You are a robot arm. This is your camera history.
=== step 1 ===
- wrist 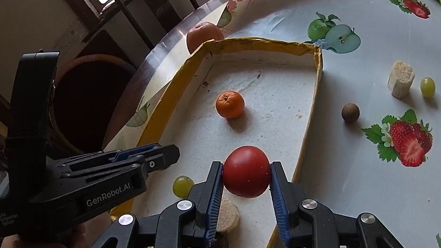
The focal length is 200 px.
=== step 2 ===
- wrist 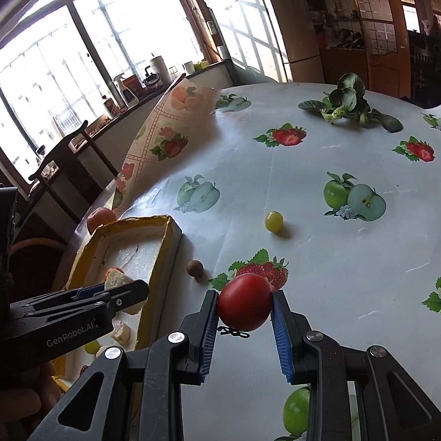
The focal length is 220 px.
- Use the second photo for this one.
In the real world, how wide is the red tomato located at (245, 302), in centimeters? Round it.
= 3
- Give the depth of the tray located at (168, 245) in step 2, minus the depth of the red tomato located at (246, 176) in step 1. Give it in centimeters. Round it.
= 18
